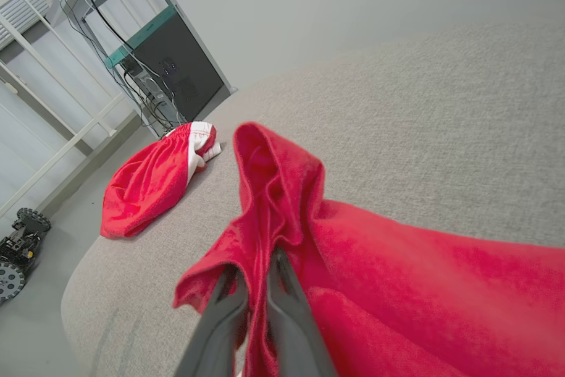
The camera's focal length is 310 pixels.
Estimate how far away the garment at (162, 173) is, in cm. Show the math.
True size ≈ 18.9 cm
Opposite edges: (101, 221), (216, 132)
Apparent size = sqrt((216 - 101)^2 + (221 - 132)^2) = 145 px
Distance = focal length * true size / apparent size = 310 * 18.9 / 145 = 40.4 cm
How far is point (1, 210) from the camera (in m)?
2.05
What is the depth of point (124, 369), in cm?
24.0
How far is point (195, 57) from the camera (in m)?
1.87
